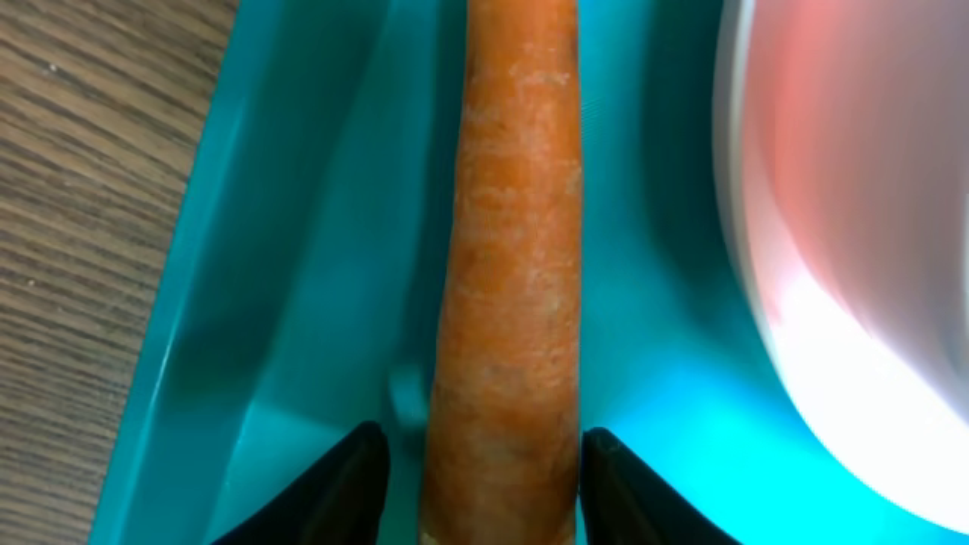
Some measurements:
- Would the fingertips move past the teal tray at x=297, y=303 with the gripper advancing 0.02 meters?
A) Yes B) No
- A
- Which is it in the photo: is the teal tray at x=297, y=303 to the left or to the right of the small orange carrot?
A) left B) right
- A
- On screen, relative to the teal tray at x=297, y=303, is the small orange carrot up or down?
A) down B) up
- A
